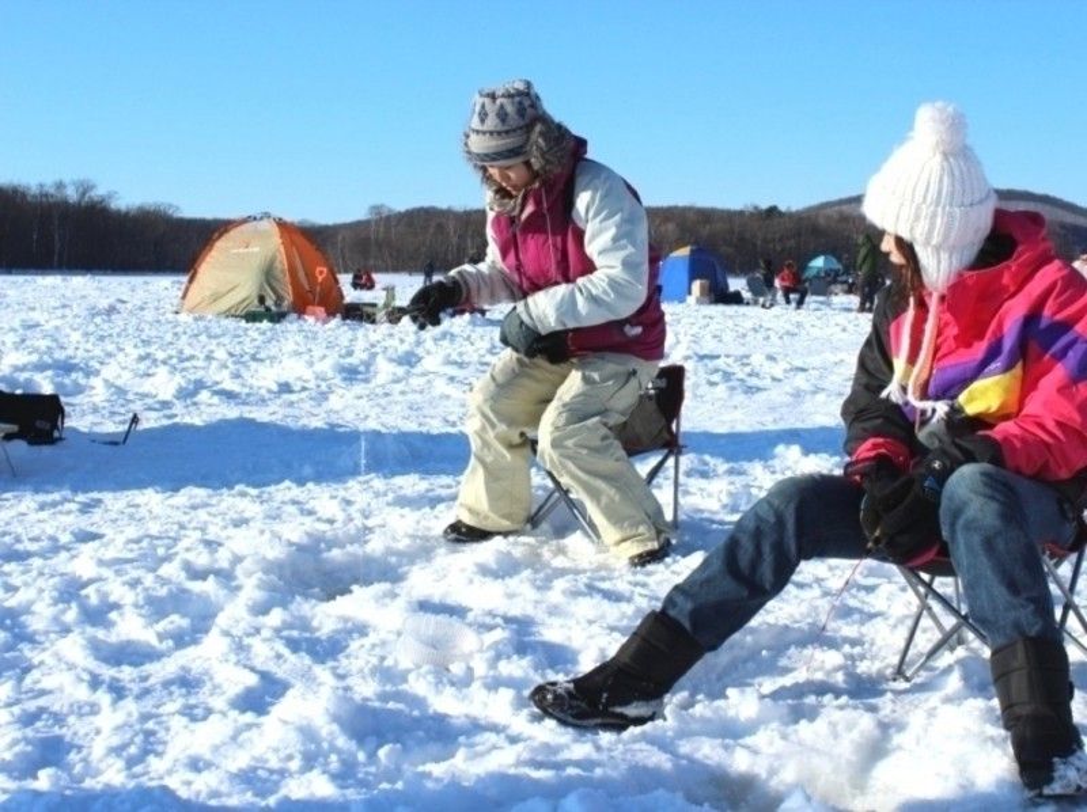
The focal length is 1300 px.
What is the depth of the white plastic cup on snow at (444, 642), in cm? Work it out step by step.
Edges: (398, 638), (481, 644)
Physical span ≈ 21.6 cm
Apparent span = sqrt((481 - 398)^2 + (644 - 638)^2) = 83 px
Depth = focal length * physical span / apparent span = 1300 * 21.6 / 83 = 338.3 cm
